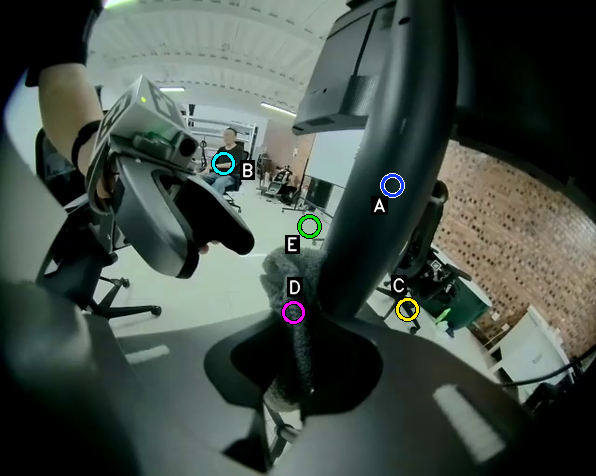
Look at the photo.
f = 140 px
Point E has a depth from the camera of 8.4 feet.
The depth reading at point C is 3.4 feet.
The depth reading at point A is 0.2 feet.
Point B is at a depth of 5.7 feet.
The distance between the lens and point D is 0.3 feet.
